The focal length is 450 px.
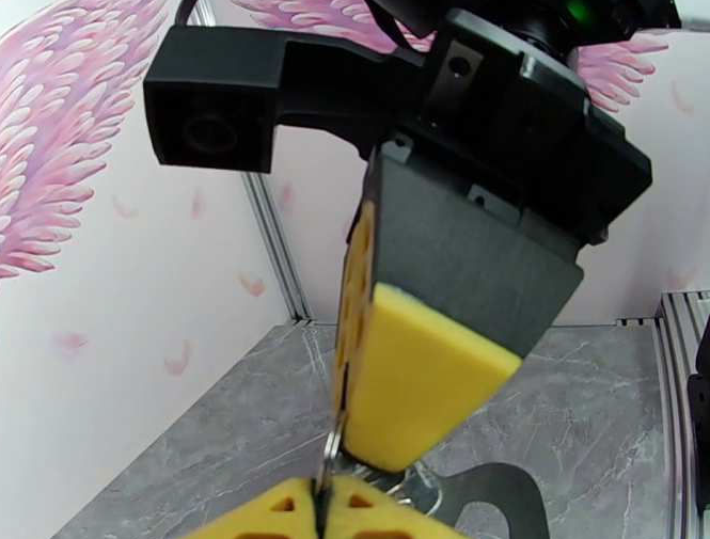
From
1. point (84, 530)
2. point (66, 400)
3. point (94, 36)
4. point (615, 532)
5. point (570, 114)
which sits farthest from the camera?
point (94, 36)

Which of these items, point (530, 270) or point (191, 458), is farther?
point (191, 458)

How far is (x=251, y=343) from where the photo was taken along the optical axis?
86.6cm

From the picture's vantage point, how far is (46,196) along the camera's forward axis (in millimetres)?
523

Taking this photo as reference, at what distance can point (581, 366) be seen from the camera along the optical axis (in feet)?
1.748

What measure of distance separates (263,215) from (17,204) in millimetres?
502

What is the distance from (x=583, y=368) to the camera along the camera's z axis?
52.9 cm

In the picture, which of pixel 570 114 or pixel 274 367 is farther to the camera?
pixel 274 367

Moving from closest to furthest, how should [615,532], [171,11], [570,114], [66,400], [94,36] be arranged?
[570,114] < [615,532] < [66,400] < [94,36] < [171,11]

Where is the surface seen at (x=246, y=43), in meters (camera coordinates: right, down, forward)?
(-0.030, -0.065, 0.113)

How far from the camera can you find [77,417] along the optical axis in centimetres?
53.1

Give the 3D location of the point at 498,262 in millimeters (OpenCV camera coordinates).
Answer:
(32, -2, 97)

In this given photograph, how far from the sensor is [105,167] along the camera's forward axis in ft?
2.005

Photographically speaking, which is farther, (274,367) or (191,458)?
(274,367)

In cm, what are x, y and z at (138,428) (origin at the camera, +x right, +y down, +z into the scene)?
(-34.2, 25.5, 61.9)

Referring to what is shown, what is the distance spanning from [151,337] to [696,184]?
2.945ft

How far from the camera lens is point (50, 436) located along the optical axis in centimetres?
48.6

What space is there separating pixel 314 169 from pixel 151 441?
566mm

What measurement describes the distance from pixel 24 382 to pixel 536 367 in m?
0.706

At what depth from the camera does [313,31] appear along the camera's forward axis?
2.292 feet

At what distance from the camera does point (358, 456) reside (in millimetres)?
99

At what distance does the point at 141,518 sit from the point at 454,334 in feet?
1.880

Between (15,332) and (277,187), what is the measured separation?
56.9 centimetres
